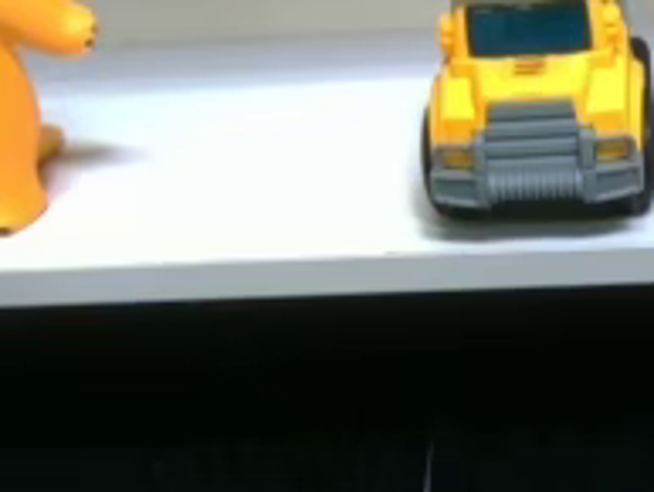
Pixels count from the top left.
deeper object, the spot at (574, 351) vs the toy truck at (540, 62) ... The spot at (574, 351)
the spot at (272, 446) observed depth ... 0.40m
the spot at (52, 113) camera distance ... 0.45m
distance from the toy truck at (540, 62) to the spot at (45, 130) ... 0.19m
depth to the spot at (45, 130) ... 0.40m
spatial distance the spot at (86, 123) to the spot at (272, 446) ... 0.13m
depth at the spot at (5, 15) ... 0.34m
